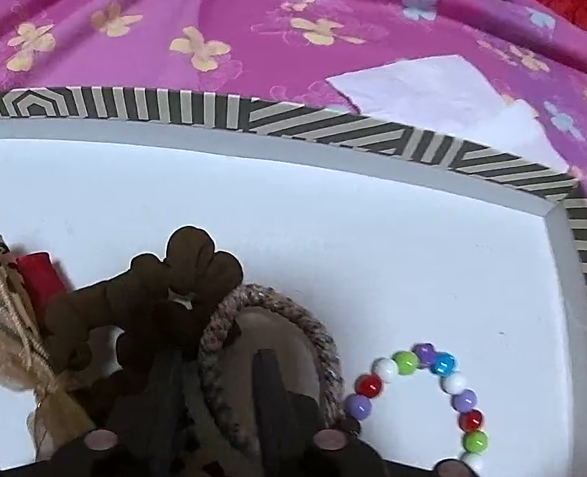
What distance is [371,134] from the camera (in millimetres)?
176

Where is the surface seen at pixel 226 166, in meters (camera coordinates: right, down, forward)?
(-0.030, -0.034, 0.187)

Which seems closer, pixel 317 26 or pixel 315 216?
pixel 315 216

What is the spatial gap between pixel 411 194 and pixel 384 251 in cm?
3.8

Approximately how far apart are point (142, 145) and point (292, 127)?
0.238 feet

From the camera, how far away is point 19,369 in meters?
0.09

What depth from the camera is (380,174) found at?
0.640 ft

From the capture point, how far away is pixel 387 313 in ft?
0.54

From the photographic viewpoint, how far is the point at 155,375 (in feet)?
0.34

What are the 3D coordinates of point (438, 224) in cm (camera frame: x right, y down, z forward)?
(7.1, -0.7, 19.2)

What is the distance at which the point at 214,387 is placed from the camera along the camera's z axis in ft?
0.40

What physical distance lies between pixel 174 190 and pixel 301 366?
94 mm

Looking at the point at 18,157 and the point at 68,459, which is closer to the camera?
the point at 68,459

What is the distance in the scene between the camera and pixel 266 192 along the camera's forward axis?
0.603ft

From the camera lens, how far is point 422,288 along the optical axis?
174mm

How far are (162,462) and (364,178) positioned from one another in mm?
157

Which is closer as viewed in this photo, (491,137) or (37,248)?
(37,248)

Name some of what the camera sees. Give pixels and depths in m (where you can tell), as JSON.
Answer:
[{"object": "braided grey-pink hair band", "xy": [272, 350]}, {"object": "brown fabric scrunchie", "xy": [150, 302], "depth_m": 0.129}]
